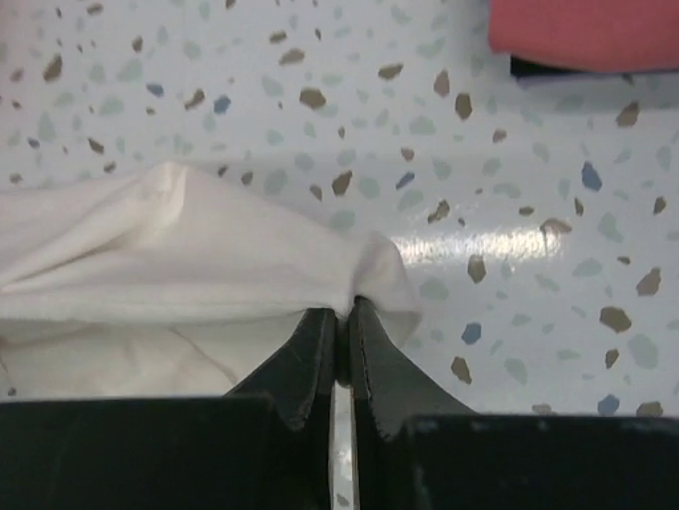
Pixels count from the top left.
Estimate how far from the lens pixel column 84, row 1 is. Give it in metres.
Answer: 0.429 m
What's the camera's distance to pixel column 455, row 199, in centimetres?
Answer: 37.1 cm
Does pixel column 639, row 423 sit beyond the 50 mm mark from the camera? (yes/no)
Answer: no
